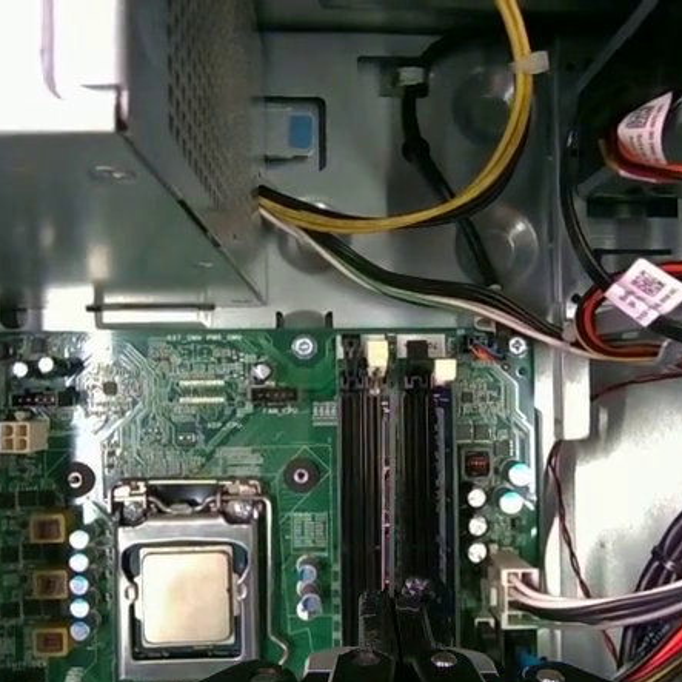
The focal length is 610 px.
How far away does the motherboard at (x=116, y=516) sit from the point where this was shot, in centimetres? About 20.0 cm from the camera.
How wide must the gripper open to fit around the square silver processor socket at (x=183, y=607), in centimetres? Somewhere near 3.0 cm.
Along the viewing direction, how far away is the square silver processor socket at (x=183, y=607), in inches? Around 7.8 in.
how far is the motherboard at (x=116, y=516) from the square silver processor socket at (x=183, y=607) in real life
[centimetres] Straight line: 3.7 cm.
